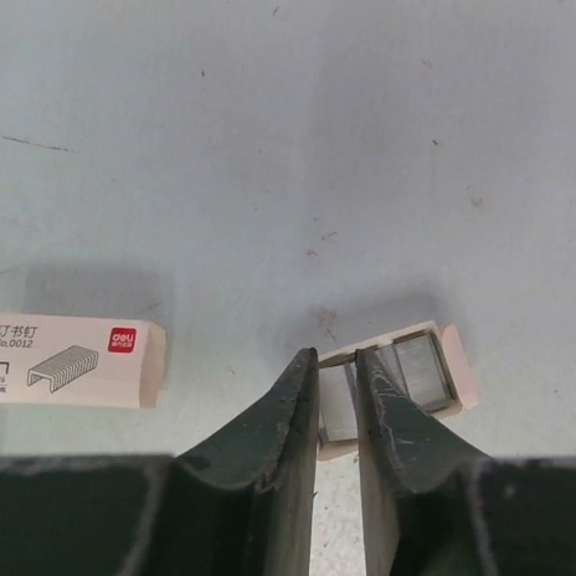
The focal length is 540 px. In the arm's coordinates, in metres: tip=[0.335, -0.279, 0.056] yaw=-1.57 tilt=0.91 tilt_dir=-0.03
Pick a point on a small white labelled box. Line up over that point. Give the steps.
Small white labelled box: at (62, 360)
Spot straight below the gripper: (332, 352)
Offset right in the image ≈ -0.088 m
Offset up in the image ≈ -0.001 m
Image right, in the arm's axes = (cos(yaw), sin(yaw)) = (cos(-1.57), sin(-1.57)) = (0.001, -1.000)
Image up, in the arm's axes = (-sin(yaw), cos(yaw)) = (1.000, 0.001)
Move = offset right × image right + offset up × image up = -0.088 × (0.001, -1.000) + (-0.001) × (1.000, 0.001) = (-0.001, 0.088) m
Goal = tip + move = (0.335, -0.279) + (-0.001, 0.088) = (0.334, -0.191) m
Distance to move = √((-0.001)² + 0.088²) = 0.088 m
Lined up to begin with (within 0.02 m)? 0.088 ≥ 0.02, so no
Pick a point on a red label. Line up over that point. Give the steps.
Red label: at (121, 338)
Spot straight below the gripper: (332, 352)
Offset right in the image ≈ -0.070 m
Offset up in the image ≈ 0.006 m
Image right, in the arm's axes = (cos(yaw), sin(yaw)) = (cos(-1.57), sin(-1.57)) = (0.001, -1.000)
Image up, in the arm's axes = (-sin(yaw), cos(yaw)) = (1.000, 0.001)
Move = offset right × image right + offset up × image up = -0.070 × (0.001, -1.000) + 0.006 × (1.000, 0.001) = (0.006, 0.070) m
Goal = tip + move = (0.335, -0.279) + (0.006, 0.070) = (0.341, -0.209) m
Distance to move = √(0.006² + 0.070²) = 0.070 m
Lined up to begin with (within 0.02 m)? 0.070 ≥ 0.02, so no
